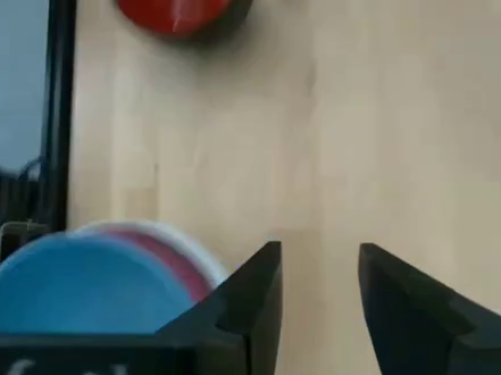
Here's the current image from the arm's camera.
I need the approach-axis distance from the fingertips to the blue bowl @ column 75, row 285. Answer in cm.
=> ~10.5 cm
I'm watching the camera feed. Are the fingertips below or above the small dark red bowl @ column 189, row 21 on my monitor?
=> below
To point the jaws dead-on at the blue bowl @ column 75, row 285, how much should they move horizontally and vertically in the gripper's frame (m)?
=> 0.143 m to the left and 0.076 m down
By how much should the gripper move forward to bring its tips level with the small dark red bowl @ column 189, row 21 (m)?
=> ~0.191 m
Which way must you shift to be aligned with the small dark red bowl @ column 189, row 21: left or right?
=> left
